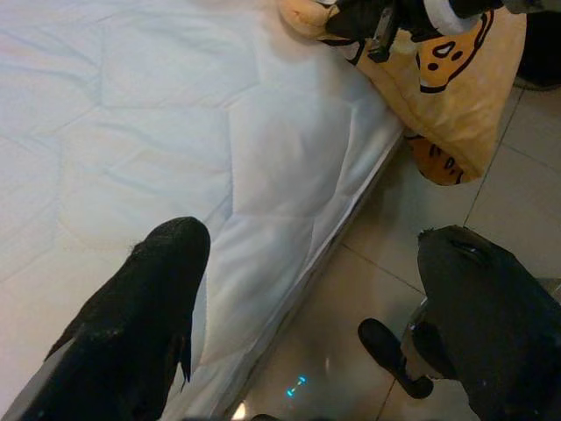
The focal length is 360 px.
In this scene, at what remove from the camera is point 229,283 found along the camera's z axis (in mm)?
263

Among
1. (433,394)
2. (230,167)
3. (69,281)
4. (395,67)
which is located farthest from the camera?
(433,394)

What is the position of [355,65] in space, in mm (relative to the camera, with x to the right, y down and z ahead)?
(64, -131, 317)

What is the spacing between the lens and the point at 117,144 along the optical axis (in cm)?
25.5

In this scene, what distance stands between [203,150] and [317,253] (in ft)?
0.521

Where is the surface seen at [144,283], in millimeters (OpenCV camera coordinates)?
(-27, 14, 69)

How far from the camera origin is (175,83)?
28.0 cm

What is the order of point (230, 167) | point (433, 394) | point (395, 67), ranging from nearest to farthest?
point (230, 167)
point (395, 67)
point (433, 394)

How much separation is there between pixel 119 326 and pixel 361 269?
841 millimetres

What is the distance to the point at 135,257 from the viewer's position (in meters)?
0.080

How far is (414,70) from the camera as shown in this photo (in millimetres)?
347

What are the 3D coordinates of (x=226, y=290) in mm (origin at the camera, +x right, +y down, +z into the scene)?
(-42, 58, 262)

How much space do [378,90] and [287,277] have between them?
0.655 ft

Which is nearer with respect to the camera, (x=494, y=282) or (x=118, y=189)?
(x=494, y=282)

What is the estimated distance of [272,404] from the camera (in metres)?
0.771

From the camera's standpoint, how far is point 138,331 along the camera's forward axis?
6.4 centimetres

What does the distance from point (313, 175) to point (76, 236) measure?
185 millimetres

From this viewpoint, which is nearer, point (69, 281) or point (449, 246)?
point (449, 246)

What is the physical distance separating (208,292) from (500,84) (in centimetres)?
41.0

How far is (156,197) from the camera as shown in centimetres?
24.8

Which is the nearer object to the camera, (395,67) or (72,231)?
(72,231)

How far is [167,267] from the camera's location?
76mm

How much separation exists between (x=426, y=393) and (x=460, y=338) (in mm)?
824
